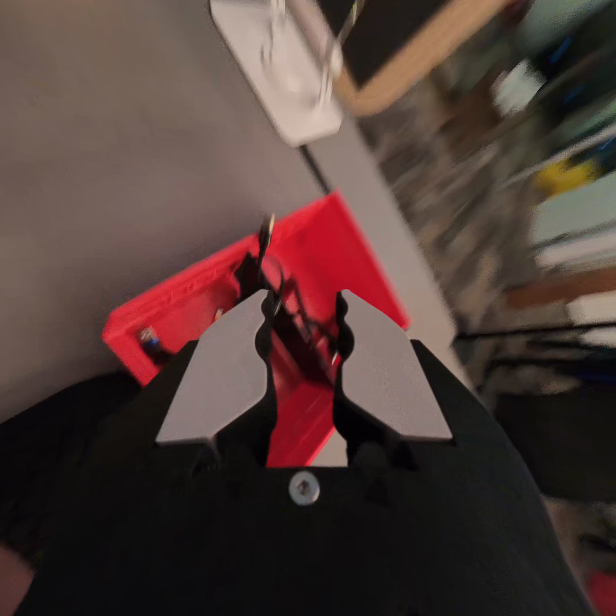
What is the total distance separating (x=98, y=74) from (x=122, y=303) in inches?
10.42

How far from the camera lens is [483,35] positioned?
11.860ft

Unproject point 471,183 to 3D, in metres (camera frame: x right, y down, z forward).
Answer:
(1.645, -1.260, 2.605)

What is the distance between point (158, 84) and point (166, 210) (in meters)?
0.17

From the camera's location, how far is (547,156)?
4462mm

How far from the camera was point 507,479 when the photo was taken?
0.06m

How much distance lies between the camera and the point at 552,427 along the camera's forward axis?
895 millimetres

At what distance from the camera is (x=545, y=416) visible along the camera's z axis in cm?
89.6

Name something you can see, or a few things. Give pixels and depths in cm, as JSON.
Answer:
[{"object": "red bin", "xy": [333, 240], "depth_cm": 37.2}]

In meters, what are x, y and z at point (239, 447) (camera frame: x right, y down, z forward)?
(-0.016, 0.032, 0.060)

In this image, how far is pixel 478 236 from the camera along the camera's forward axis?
2.51m

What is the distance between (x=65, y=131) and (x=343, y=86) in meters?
0.32

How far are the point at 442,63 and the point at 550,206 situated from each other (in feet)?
8.23

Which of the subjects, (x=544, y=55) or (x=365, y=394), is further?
(x=544, y=55)

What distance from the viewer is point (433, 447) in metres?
0.06

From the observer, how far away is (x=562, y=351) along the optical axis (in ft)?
10.06

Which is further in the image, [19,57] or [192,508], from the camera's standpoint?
[19,57]

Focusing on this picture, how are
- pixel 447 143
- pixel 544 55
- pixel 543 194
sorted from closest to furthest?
pixel 447 143, pixel 543 194, pixel 544 55
